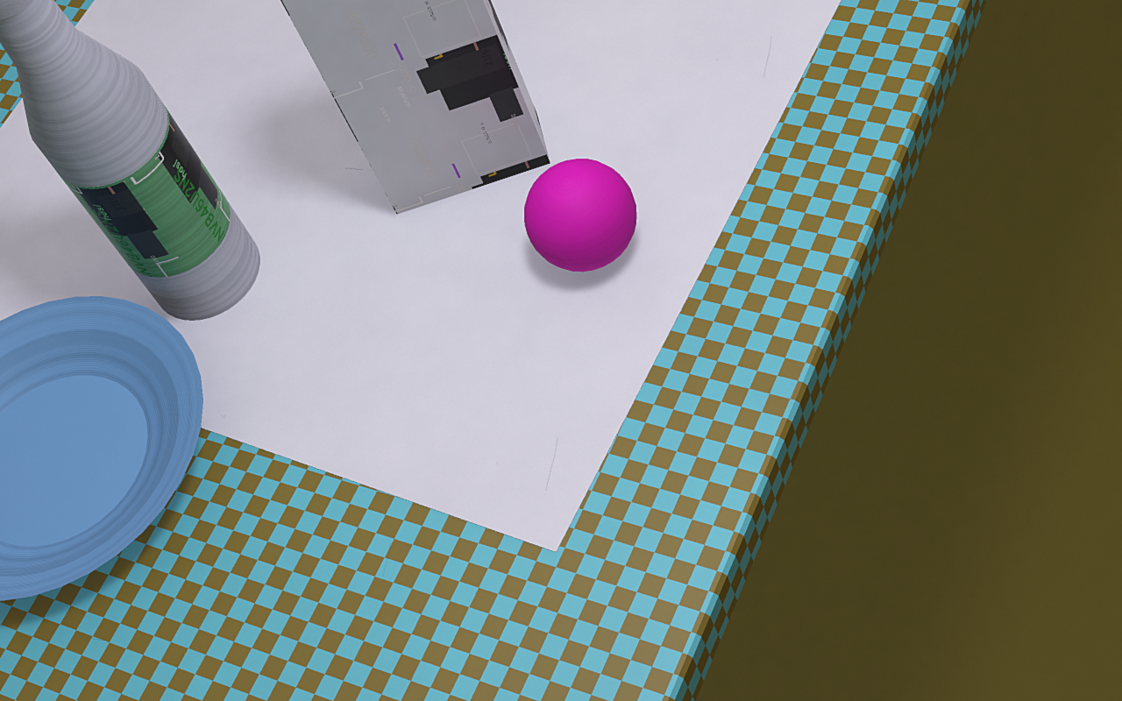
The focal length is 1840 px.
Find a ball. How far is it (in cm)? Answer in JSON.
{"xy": [580, 215], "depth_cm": 86.8}
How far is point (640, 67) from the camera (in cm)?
97.5
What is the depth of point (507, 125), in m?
0.925
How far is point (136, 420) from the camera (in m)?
0.927
